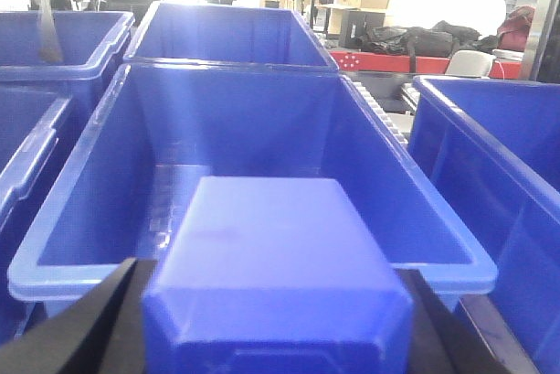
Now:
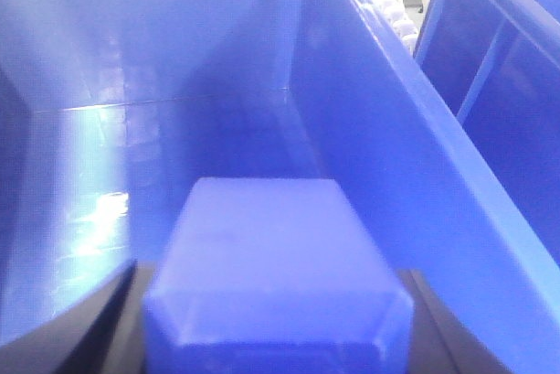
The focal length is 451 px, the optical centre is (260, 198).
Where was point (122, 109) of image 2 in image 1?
[212, 168]
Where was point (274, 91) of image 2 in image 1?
[310, 169]
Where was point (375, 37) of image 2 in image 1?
[369, 120]
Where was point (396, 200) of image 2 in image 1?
[377, 204]
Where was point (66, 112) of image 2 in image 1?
[177, 166]
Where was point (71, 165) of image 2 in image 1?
[179, 192]
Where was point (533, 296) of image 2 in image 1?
[430, 214]
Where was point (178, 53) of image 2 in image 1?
[253, 136]
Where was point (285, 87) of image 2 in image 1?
[318, 167]
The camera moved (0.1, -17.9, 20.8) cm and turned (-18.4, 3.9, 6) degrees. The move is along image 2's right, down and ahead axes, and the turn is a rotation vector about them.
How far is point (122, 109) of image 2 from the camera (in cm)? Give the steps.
Same point in image 1: (212, 168)
Lens distortion: small
With the camera's turn undone = (212, 168) rotated by (18.4, -3.9, -6) degrees = (164, 21)
Disparity in y = 21 − 109 = -88 px
Pixels from centre = 21 − 198 = -177 px
Depth = (focal length × move down − pixels from centre × move ahead) / disparity = (451 × (-17.9) − (-177) × 20.8) / (-88) = (-8072.9 − (-3681.6)) / (-88) = -4391.3 / (-88) = 49.9 cm
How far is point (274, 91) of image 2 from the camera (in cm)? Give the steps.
Same point in image 1: (310, 169)
Lens distortion: small
With the camera's turn undone = (310, 169) rotated by (18.4, -3.9, -6) degrees = (270, 12)
Disparity in y = 12 − 91 = -79 px
Pixels from centre = 12 − 198 = -186 px
Depth = (focal length × move down − pixels from centre × move ahead) / disparity = (451 × (-17.9) − (-186) × 20.8) / (-79) = (-8072.9 − (-3868.8)) / (-79) = -4204.1 / (-79) = 53.2 cm
